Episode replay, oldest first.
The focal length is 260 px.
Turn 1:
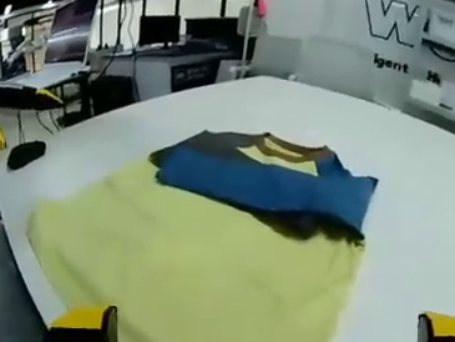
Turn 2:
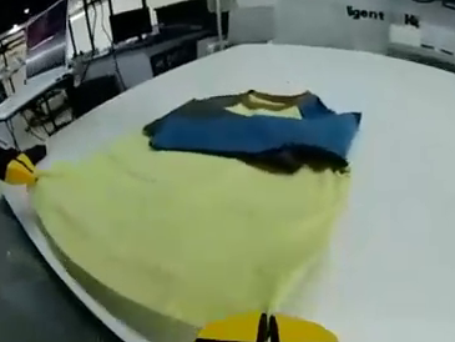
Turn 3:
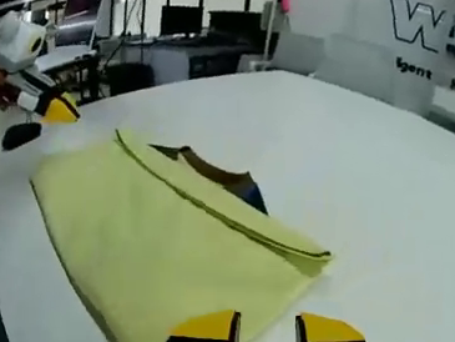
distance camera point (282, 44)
8.0ft
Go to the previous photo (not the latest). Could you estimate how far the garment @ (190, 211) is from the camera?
0.9ft
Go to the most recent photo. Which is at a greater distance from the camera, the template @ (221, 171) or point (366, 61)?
Point (366, 61)
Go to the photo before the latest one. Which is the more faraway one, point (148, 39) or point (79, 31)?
Point (79, 31)
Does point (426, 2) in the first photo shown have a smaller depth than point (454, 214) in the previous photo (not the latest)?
No
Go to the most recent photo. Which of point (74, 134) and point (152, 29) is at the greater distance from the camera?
Point (152, 29)
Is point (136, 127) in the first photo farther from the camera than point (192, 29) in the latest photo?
No
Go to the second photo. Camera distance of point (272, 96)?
1.6ft
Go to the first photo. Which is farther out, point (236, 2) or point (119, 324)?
Point (236, 2)
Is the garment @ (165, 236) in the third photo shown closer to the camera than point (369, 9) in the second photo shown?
Yes
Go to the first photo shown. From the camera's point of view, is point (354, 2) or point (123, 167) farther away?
Point (354, 2)
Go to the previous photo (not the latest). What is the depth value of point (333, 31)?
4.6ft
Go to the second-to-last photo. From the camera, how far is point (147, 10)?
9.0ft
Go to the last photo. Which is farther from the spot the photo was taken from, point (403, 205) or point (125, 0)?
Point (125, 0)
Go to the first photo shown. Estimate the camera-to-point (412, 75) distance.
6.5ft
